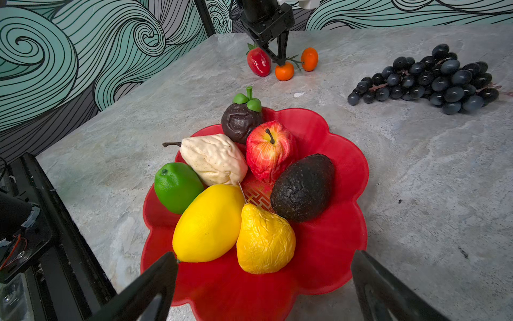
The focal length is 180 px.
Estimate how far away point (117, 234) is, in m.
0.262
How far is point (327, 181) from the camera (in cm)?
18.7
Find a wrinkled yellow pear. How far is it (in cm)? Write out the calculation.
Location: (265, 241)
Endpoints: (238, 236), (295, 246)
Size in the image = sqrt((295 - 238)^2 + (246 - 236)^2) = 58 px
Actual size ≈ 5.4 cm
Depth = focal length * actual size / size in the image = 180 * 5.4 / 58 = 16.8 cm
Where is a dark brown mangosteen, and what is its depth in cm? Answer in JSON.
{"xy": [241, 122], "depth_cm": 23.5}
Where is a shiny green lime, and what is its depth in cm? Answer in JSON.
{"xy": [178, 187], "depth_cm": 19.8}
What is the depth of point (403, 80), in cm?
27.1
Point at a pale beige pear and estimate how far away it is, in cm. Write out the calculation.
Location: (214, 160)
Endpoints: (195, 136), (238, 183)
Size in the image = sqrt((238 - 195)^2 + (183 - 136)^2) = 64 px
Actual size ≈ 7.8 cm
Depth = focal length * actual size / size in the image = 180 * 7.8 / 64 = 21.9 cm
